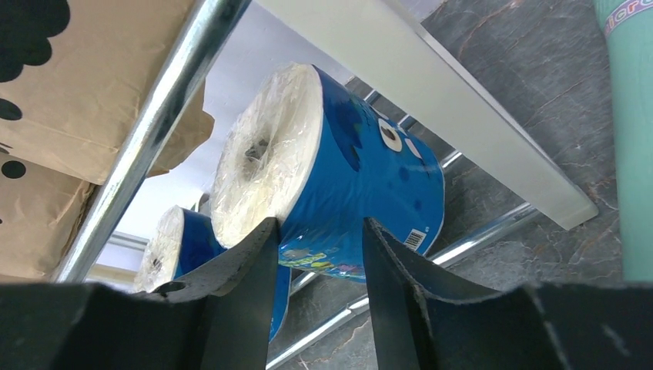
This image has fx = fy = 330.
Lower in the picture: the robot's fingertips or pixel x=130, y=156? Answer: The robot's fingertips
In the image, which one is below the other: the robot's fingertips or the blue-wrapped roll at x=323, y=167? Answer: The robot's fingertips
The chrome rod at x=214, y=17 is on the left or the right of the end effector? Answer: left
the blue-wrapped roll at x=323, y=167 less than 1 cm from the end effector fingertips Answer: No
